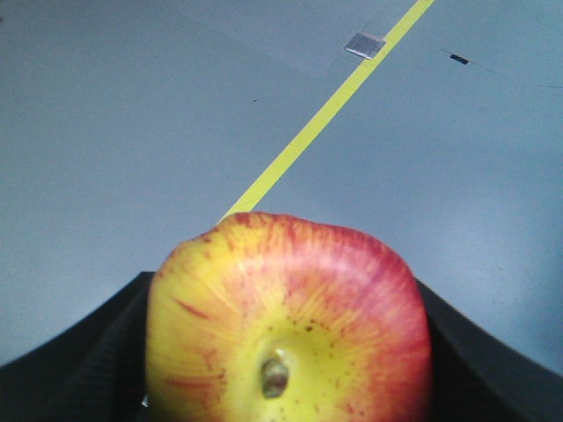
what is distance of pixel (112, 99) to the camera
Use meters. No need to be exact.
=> 1.6 m
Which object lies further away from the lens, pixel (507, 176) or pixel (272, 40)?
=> pixel (272, 40)
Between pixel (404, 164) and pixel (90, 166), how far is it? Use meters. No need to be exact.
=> 1.0 m
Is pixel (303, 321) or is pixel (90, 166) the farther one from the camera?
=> pixel (90, 166)
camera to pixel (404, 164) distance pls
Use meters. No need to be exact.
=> 1.4 m
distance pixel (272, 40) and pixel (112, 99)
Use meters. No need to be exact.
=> 0.6 m
